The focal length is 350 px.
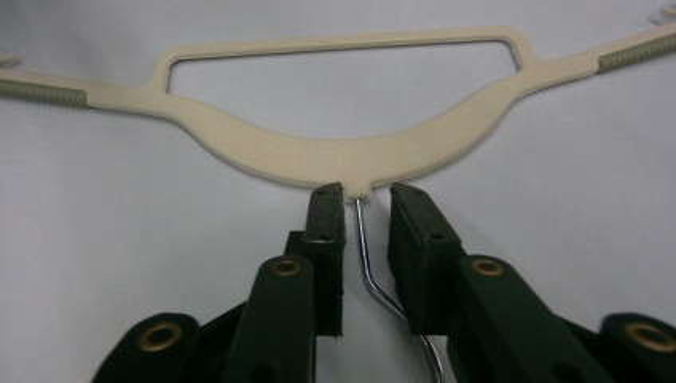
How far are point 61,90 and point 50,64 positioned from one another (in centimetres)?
2.7

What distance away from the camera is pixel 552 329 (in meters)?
0.051

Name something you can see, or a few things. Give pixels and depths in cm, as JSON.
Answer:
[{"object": "metal hook", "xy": [362, 256], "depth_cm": 10.2}]

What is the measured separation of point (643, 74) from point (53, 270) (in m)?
0.227

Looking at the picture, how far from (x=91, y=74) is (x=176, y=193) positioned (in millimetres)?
74

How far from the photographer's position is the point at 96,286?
0.107 metres

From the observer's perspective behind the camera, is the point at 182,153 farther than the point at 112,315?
Yes

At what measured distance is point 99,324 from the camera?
0.102m

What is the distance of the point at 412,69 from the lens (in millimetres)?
142

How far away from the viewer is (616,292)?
0.103 m

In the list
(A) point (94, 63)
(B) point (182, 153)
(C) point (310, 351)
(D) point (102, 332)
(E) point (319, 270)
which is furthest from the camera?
(A) point (94, 63)

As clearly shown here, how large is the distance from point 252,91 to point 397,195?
8.2 centimetres

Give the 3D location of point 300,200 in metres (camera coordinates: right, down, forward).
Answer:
(-0.013, 0.003, 0.118)

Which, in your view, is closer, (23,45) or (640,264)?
(640,264)

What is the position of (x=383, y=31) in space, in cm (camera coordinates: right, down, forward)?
(2.0, -7.0, 15.2)

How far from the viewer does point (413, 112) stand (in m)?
0.133

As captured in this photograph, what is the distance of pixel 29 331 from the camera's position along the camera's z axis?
0.335 ft

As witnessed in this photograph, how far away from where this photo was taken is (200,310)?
4.07 inches
